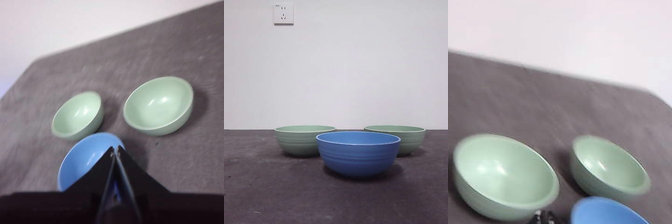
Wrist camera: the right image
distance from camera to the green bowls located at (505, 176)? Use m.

0.493 meters or so.

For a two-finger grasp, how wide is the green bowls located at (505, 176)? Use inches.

5.5 inches

